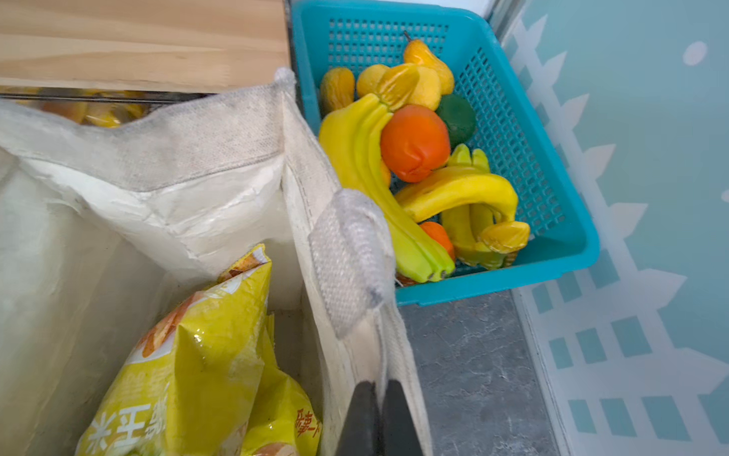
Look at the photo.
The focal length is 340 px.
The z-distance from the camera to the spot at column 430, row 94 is 39 cm.
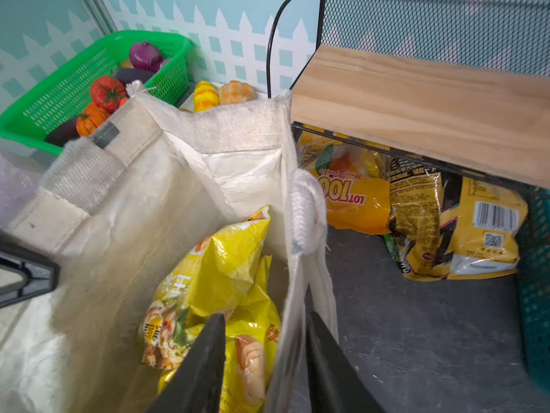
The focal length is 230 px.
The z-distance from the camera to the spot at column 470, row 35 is 32 cm.
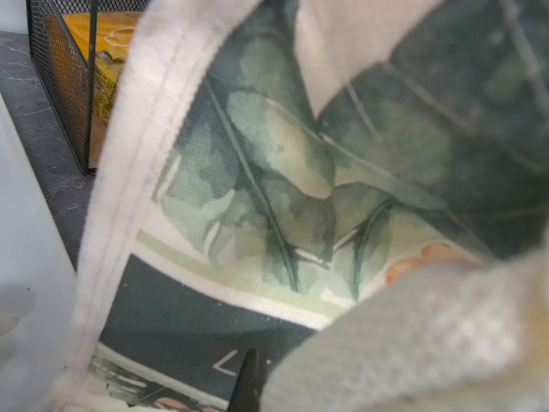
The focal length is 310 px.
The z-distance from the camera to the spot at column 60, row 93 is 27 cm.
